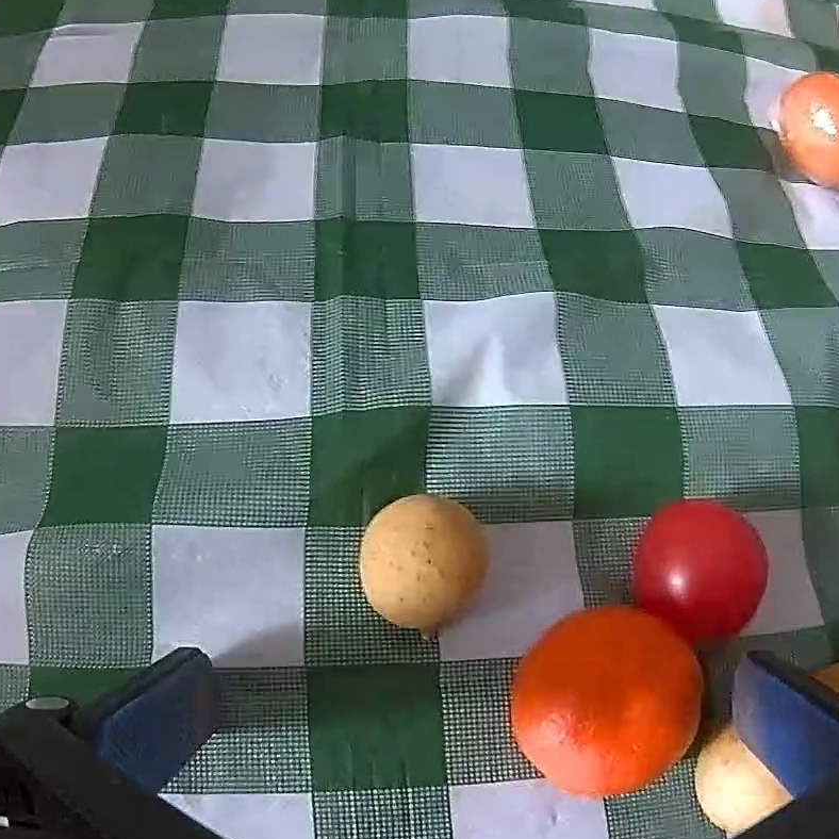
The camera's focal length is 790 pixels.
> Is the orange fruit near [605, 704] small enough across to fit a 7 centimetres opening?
Yes
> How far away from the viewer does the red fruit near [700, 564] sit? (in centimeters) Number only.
15.4
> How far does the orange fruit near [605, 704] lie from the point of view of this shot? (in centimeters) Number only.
13.8
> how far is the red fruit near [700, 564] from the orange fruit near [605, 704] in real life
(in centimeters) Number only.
3.6
